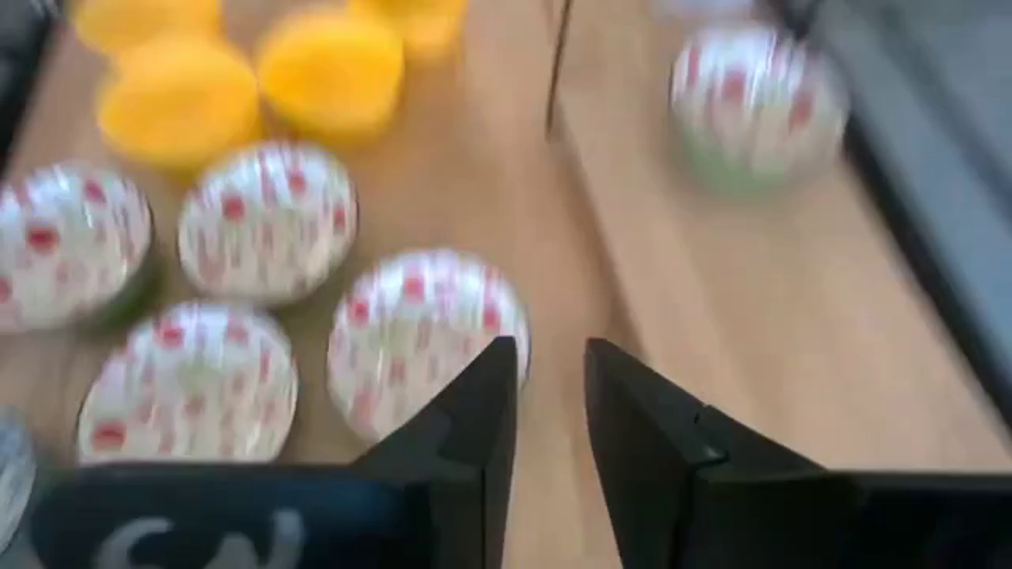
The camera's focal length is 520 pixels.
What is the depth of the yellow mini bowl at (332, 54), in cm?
46.9
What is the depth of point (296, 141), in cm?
45.3
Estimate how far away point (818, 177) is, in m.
0.38
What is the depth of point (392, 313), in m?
0.34
